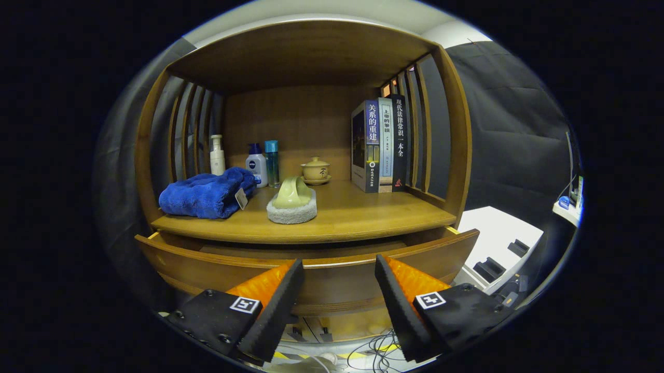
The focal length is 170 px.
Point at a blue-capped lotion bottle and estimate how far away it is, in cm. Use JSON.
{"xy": [256, 165], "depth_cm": 42.4}
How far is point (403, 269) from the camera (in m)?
0.110
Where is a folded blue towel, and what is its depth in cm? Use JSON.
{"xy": [208, 194], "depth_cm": 20.4}
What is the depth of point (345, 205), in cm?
30.3
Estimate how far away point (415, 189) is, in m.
0.341
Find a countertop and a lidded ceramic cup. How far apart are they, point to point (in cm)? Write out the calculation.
Countertop: at (363, 217), depth ≈ 24.7 cm
Lidded ceramic cup: at (316, 170), depth ≈ 44.6 cm
Offset across the image ≈ 14.6 cm
Depth offset = 44.6 - 24.7 = 19.9 cm
Straight-line distance = √(offset across the image² + depth offset²) = √(14.6² + 19.9²) = 24.7 cm
